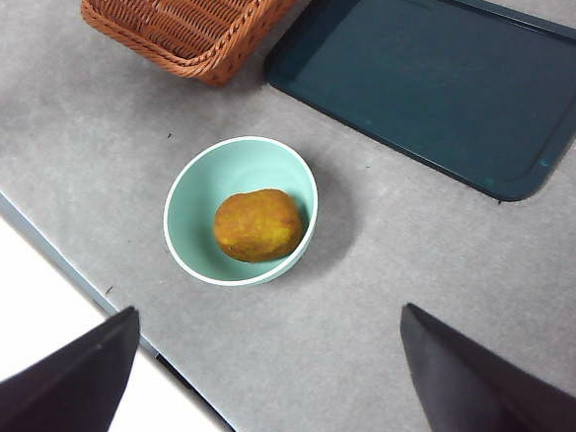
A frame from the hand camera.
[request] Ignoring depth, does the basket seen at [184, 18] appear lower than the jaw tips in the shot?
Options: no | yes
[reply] no
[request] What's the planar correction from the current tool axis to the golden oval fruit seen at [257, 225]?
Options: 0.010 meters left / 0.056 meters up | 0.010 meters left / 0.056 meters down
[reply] 0.010 meters left / 0.056 meters down
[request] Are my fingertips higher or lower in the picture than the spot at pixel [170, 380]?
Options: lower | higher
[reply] higher
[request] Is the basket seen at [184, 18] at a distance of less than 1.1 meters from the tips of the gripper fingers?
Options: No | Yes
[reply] Yes
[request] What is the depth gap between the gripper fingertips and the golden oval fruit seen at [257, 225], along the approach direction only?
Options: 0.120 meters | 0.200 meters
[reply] 0.200 meters
